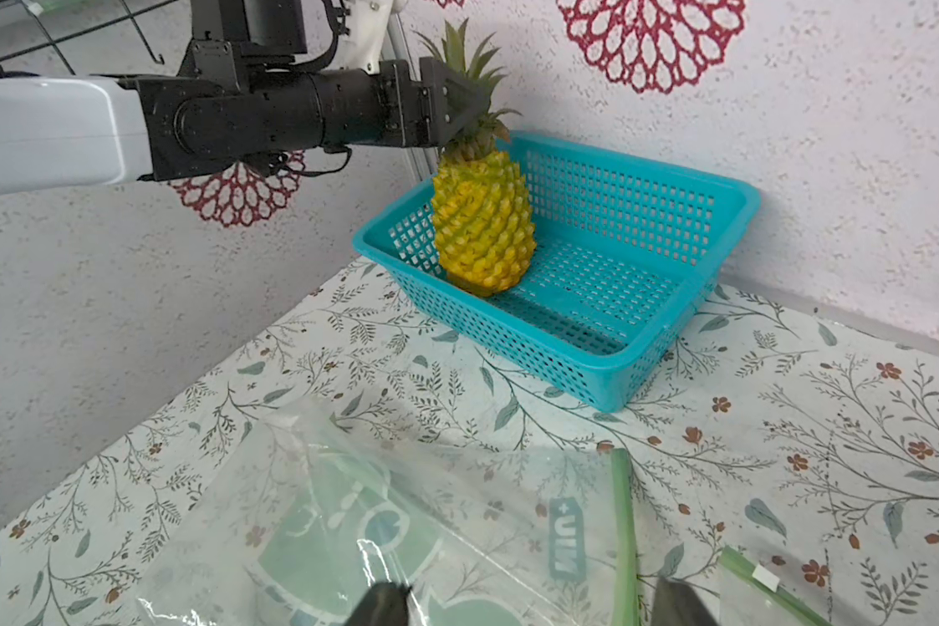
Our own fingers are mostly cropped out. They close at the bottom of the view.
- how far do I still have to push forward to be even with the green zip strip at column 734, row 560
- Approx. 18.8 cm.
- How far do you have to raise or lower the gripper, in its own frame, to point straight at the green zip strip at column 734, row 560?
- 21.0 cm down.
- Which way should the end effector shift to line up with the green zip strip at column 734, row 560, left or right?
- Right.
